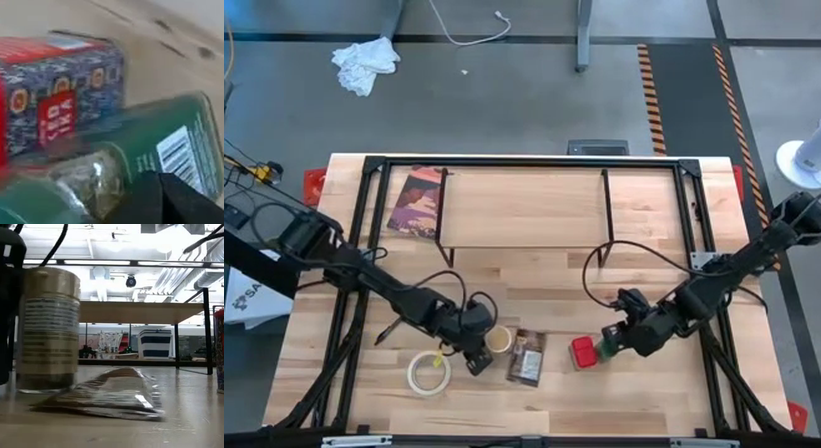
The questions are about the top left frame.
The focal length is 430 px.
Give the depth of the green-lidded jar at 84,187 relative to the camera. 4.0 inches
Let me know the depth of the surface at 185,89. 7.0 inches
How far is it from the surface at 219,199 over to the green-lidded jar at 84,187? 3.8 inches
